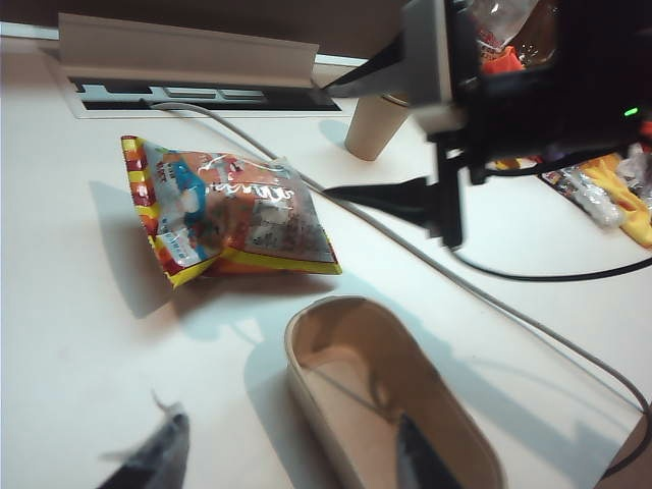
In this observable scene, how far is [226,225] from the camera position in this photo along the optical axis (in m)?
0.371

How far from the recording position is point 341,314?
37.9 cm

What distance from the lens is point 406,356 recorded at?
1.224 ft

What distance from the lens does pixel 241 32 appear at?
0.669 meters

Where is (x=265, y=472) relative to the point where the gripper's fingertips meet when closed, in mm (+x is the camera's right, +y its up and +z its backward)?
(-36, -111, -211)

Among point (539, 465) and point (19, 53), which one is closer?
point (539, 465)

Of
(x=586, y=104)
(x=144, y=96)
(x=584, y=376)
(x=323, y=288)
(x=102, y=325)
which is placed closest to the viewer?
(x=586, y=104)

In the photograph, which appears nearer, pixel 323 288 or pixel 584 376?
pixel 323 288

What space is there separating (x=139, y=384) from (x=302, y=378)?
0.110 metres

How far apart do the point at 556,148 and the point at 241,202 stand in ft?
0.742

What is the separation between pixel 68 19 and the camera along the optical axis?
0.501m

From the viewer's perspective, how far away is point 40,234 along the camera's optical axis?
1.191ft

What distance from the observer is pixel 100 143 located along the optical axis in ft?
1.513

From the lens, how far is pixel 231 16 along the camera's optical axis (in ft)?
2.106

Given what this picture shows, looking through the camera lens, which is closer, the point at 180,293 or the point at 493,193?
the point at 180,293

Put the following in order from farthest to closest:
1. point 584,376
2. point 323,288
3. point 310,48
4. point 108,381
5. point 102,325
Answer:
point 310,48
point 584,376
point 323,288
point 102,325
point 108,381

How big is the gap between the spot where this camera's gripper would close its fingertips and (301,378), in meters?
0.220

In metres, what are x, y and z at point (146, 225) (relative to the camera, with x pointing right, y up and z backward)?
(-0.138, 0.015, -0.340)

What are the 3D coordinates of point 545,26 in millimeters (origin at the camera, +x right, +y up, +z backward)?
(428, 444, -943)

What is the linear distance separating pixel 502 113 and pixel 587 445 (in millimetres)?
337

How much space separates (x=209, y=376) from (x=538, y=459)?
29.0 cm

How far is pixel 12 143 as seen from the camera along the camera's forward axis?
16.40 inches

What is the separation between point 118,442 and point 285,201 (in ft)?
0.694

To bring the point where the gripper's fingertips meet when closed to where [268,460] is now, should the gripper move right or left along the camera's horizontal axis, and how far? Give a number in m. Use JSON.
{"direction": "left", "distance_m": 0.035}

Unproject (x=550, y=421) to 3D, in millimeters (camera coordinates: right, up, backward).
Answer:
(205, -167, -441)

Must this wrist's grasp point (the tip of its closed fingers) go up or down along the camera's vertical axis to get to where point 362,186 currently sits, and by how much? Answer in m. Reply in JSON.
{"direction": "up", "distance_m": 0.079}

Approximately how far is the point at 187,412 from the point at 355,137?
436 millimetres
